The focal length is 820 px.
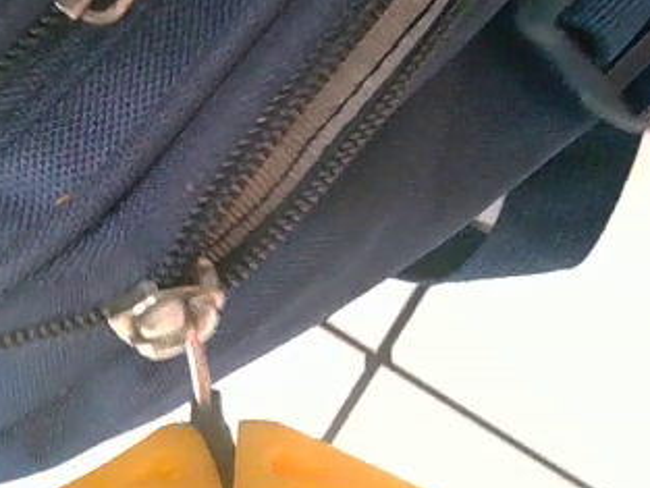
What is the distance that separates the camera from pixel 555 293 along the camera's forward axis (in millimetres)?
198

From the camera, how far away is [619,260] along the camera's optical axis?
0.20 metres

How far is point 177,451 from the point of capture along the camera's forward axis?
84 mm

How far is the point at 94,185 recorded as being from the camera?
88 millimetres

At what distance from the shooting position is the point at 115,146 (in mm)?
87

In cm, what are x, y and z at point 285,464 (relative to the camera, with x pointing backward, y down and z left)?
(-8.2, 2.1, 0.4)

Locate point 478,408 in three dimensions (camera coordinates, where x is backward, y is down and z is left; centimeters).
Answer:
(-20.0, 3.8, -3.5)

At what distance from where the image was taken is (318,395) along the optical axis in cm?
20.2

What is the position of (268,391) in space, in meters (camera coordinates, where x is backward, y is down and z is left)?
(-0.202, 0.035, 0.014)

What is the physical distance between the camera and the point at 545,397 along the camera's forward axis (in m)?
0.20

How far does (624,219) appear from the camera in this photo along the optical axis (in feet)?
0.64

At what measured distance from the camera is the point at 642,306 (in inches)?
7.78
